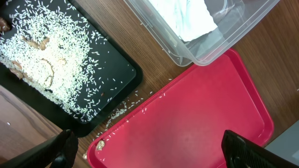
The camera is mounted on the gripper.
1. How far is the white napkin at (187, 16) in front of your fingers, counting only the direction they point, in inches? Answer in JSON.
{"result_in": 10.0}
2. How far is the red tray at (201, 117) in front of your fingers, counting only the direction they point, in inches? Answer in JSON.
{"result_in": 8.9}
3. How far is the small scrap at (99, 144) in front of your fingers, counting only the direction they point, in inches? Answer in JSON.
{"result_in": 6.9}
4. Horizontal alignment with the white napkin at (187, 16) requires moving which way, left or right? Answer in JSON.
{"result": "right"}
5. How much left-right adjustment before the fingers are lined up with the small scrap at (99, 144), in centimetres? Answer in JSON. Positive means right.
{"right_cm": -11.4}
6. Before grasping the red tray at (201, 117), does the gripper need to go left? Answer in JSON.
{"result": false}
